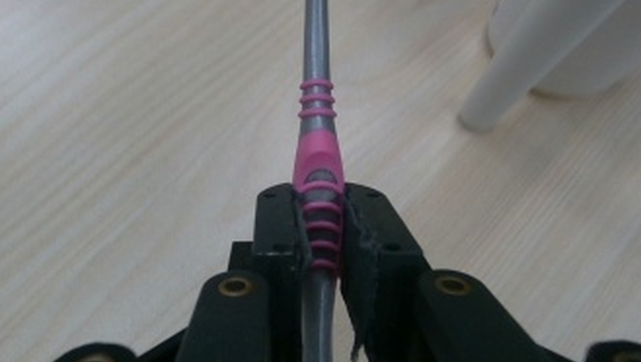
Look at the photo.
Depth comparison of pixel (427, 191) and pixel (322, 158): the farther is pixel (427, 191).
The 3D distance between pixel (544, 248) and the toothbrush at pixel (318, 139) comes to 14.6cm.
The scene depth at the toothbrush at pixel (318, 139) is 9.6cm.
distance from pixel (117, 218) to pixel (427, 191) is roughly 14.2cm
The distance separating pixel (410, 203) and pixel (12, 94) is roughly 20.3cm.
Between pixel (252, 65) and pixel (117, 218), the one that lies farther from the camera is pixel (252, 65).
